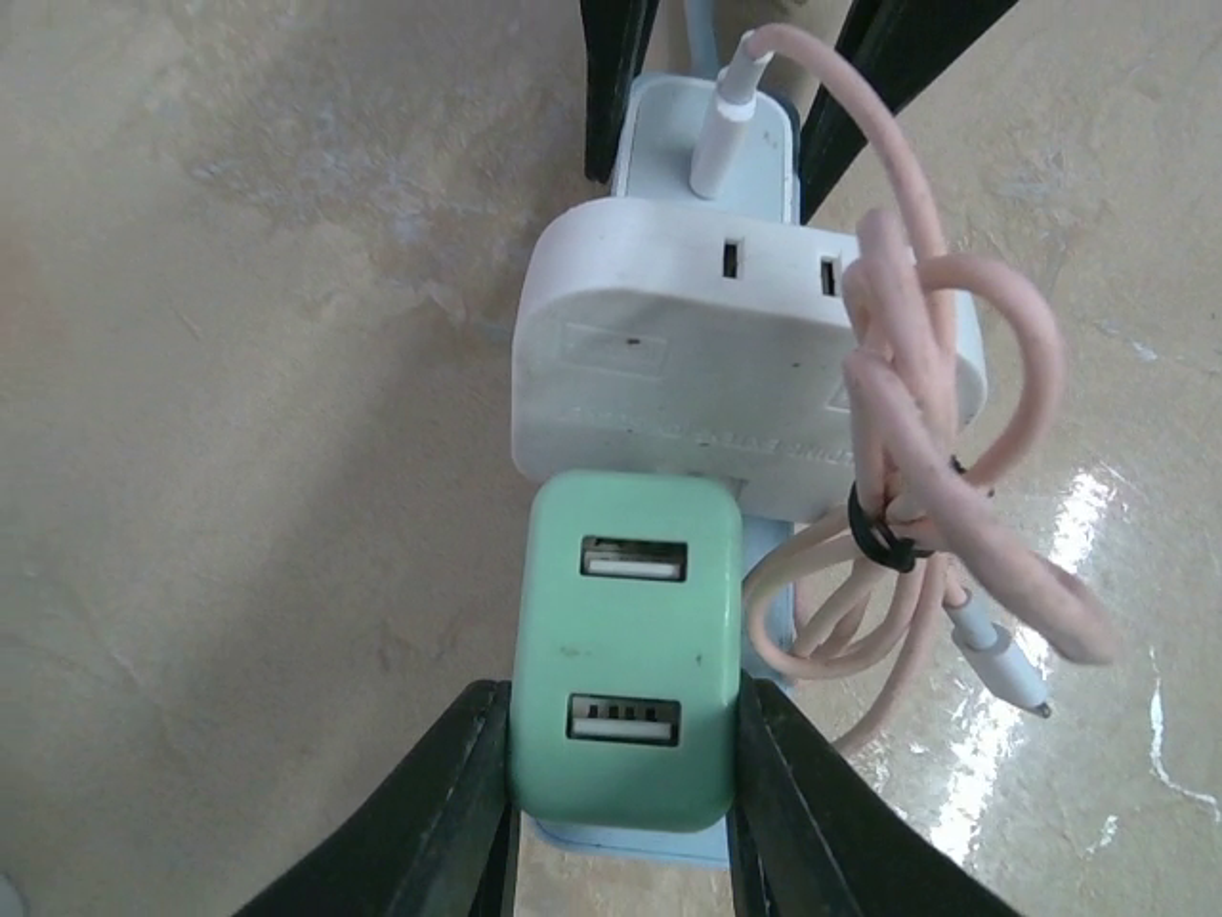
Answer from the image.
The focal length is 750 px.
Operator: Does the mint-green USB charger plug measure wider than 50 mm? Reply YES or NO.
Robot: NO
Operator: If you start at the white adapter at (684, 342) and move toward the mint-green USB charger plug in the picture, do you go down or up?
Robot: Down
